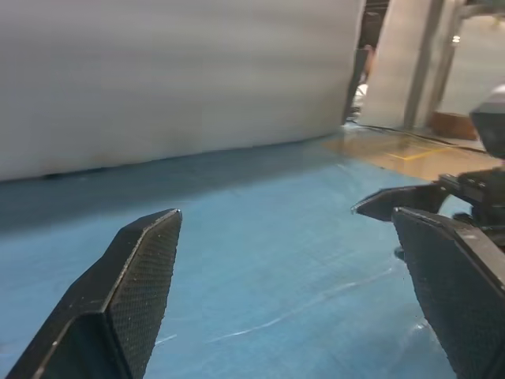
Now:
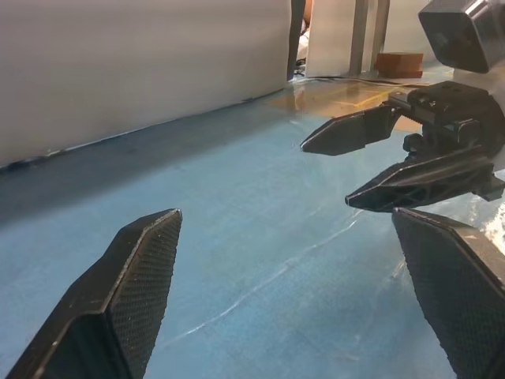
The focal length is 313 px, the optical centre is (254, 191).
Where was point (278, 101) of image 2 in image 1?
[329, 145]
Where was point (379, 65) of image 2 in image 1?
[433, 123]
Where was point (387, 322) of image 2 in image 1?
[413, 361]
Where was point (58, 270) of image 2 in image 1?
hidden
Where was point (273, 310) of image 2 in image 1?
[310, 331]
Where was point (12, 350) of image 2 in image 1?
hidden
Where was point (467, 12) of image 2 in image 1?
out of view
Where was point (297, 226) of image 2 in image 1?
[338, 262]
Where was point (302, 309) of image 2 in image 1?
[336, 335]
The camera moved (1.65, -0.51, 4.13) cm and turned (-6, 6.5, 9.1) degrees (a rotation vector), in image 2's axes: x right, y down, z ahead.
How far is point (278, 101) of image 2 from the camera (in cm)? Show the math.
In image 1: (329, 145)
Lens distortion: small
With the camera's turn undone = (329, 145) rotated by (6, -6.5, -9.1) degrees = (283, 104)
Disparity in x = 283 - 278 = 5 px, too small to triangulate
Depth by eye ≈ 79.0 cm
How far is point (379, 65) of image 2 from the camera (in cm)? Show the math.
In image 1: (433, 123)
Lens distortion: small
With the camera's turn undone = (433, 123) rotated by (6, -6.5, -9.1) degrees = (379, 68)
Disparity in y = 68 - 65 = 3 px, too small to triangulate
Depth by eye ≈ 96.3 cm
